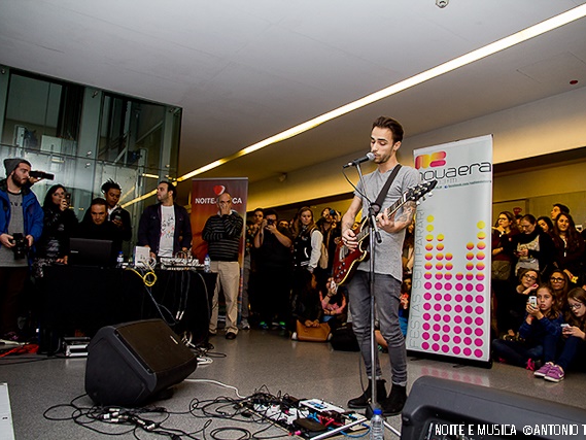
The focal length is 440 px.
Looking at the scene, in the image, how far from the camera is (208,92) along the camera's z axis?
17.5ft

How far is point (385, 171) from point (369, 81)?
2697mm

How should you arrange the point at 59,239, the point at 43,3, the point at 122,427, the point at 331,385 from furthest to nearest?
the point at 59,239 > the point at 43,3 > the point at 331,385 > the point at 122,427

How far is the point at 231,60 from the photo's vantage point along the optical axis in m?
4.51

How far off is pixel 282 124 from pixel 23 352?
416 centimetres

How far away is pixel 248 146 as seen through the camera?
7.55m

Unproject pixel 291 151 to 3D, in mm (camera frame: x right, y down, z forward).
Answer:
(-16, -1186, 7710)

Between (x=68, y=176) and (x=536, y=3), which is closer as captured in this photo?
(x=536, y=3)

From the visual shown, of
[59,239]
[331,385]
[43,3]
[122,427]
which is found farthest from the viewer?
[59,239]

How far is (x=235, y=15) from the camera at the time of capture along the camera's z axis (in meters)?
3.73

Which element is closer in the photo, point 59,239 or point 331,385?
point 331,385

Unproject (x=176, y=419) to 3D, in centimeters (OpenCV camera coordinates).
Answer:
(-56, 96, 214)

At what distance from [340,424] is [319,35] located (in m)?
3.20

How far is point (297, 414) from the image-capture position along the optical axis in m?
2.23

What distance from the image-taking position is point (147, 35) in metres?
4.10

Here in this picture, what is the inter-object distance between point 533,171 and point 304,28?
16.2ft

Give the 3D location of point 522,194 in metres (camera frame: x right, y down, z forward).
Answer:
(3.73, -0.42, 7.09)

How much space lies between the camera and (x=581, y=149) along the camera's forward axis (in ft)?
15.8

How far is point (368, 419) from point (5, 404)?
5.77ft

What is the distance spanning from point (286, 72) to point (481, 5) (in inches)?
79.3

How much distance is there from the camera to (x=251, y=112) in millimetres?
5922

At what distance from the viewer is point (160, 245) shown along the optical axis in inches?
187

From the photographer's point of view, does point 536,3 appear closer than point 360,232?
No
